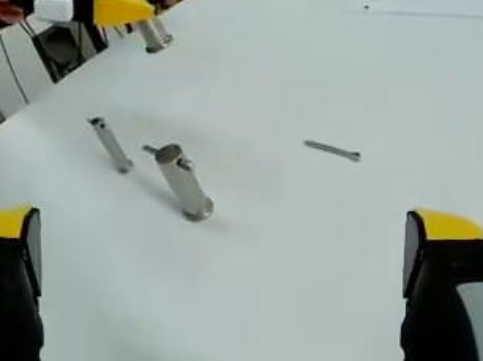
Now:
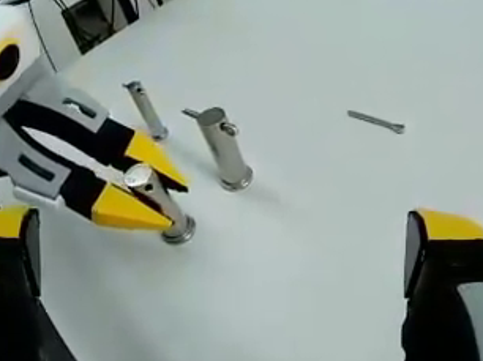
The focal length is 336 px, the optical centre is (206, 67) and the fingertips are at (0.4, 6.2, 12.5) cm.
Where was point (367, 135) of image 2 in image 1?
[324, 164]
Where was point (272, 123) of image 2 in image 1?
[231, 154]
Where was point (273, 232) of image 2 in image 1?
[234, 259]
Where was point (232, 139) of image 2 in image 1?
[190, 173]
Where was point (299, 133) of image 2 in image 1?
[257, 163]
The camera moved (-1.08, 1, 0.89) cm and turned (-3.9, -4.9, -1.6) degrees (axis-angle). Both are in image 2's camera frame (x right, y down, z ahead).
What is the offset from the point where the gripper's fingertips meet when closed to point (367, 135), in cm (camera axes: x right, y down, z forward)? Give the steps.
Match in image 1: (324, 164)
Lens distortion: too large to triangulate
Depth by eye: about 23.6 cm
Right of the camera: about 12.5 cm
Down from the camera: about 5.3 cm
From the fingertips = (right, down, depth) - fingertips = (12.5, 5.3, 23.6) - (0.4, 6.2, 12.5) = (12.1, -0.9, 11.1) cm
Between the fingers? no
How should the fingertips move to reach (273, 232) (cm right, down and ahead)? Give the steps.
Match in image 1: (234, 259)
Lens distortion: too large to triangulate
Depth by eye: about 19.4 cm
Right of the camera: about 4.3 cm
Down from the camera: about 10.6 cm
From the fingertips = (right, down, depth) - fingertips = (4.3, 10.6, 19.4) - (0.4, 6.2, 12.5) = (3.9, 4.4, 6.9) cm
Between the fingers? no
